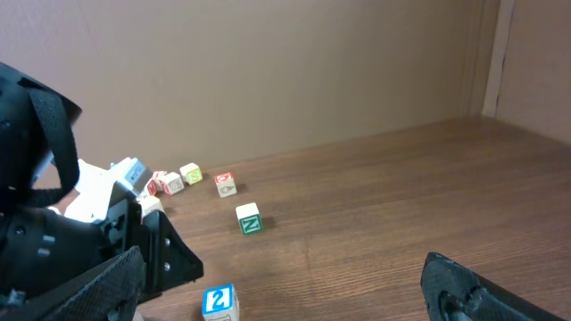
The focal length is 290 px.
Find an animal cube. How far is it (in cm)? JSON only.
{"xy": [246, 210], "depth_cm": 40.9}
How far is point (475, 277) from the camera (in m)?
0.073
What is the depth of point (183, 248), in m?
0.254
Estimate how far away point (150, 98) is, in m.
0.560
